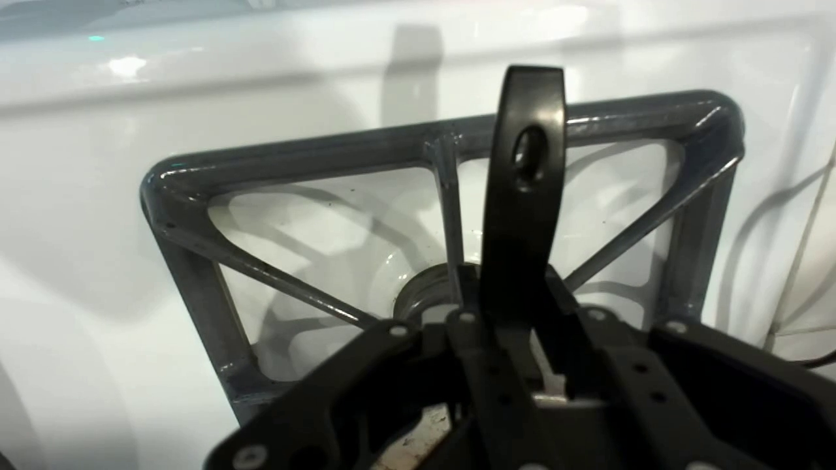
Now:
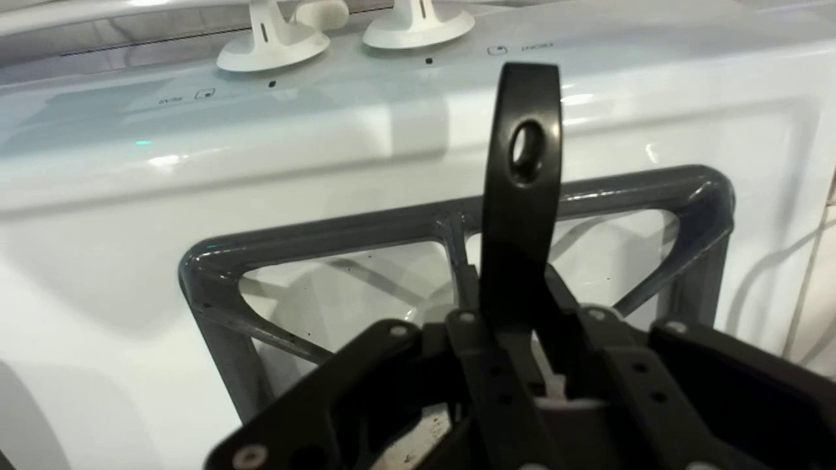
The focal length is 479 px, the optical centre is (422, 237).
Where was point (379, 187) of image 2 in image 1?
[364, 102]
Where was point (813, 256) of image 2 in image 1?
[819, 197]
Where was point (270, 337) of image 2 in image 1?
[241, 264]
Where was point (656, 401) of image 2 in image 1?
on the gripper
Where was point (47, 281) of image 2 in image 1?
out of view
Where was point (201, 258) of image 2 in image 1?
[165, 176]
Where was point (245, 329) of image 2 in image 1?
[214, 255]
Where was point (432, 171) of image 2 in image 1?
[422, 84]
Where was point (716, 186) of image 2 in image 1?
[726, 111]
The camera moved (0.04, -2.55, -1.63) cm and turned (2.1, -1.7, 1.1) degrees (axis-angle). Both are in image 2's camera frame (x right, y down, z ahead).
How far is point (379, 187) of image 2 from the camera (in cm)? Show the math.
Match in image 1: (364, 102)
Lens distortion: small
Corrected for the turn = (364, 102) rotated by (-2.1, 1.7, -1.1) degrees = (376, 122)
Parallax in y = 122 - 187 = -65 px
Pixels from centre = 122 - 237 = -115 px
Depth = (focal length × move down - pixels from centre × move ahead) / parallax = (479 × (-2.55) - (-115) × (-1.63)) / (-65) = (-1221.45 - 187.45) / (-65) = -1408.9 / (-65) = 21.7 cm
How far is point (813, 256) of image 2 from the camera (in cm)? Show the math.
Match in image 1: (819, 197)
Lens distortion: small
Corrected for the turn = (819, 197) rotated by (-2.1, 1.7, -1.1) degrees = (842, 206)
Parallax in y = 206 - 256 = -50 px
Pixels from centre = 206 - 237 = -31 px
Depth = (focal length × move down - pixels from centre × move ahead) / parallax = (479 × (-2.55) - (-31) × (-1.63)) / (-50) = (-1221.45 - 50.53) / (-50) = -1271.98 / (-50) = 25.4 cm
